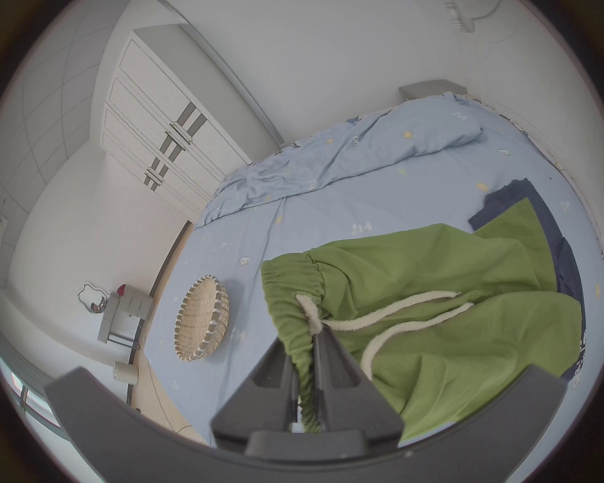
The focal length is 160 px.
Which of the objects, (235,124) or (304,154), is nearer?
(304,154)

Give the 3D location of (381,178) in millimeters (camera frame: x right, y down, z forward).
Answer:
(242, -191, 443)

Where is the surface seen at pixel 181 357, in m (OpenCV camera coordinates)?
(-0.353, 0.339, 0.349)

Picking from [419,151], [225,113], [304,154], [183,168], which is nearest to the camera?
[419,151]

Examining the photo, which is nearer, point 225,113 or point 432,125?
point 432,125

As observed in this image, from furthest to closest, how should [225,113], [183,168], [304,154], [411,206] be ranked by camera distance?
1. [183,168]
2. [225,113]
3. [304,154]
4. [411,206]

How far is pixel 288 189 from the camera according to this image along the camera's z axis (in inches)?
25.09

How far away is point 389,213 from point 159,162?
1.96 m

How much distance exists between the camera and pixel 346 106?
1082 millimetres

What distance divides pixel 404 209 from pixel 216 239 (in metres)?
0.82

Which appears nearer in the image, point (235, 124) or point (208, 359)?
point (208, 359)

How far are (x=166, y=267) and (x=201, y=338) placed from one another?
3314 millimetres

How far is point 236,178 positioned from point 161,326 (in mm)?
997

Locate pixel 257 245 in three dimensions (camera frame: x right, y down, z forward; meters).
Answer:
(-0.154, 0.013, 0.564)

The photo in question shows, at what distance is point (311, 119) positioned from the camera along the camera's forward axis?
123.8 centimetres

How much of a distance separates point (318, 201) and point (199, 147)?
1.20m

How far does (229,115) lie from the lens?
3.202 ft

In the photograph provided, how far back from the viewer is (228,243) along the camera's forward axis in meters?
0.69

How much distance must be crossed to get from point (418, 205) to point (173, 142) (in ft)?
5.55

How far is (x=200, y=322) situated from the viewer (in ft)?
1.63

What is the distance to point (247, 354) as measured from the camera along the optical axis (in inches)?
13.68

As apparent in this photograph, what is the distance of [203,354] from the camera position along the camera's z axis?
33.3 cm

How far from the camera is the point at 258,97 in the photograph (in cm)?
111.4
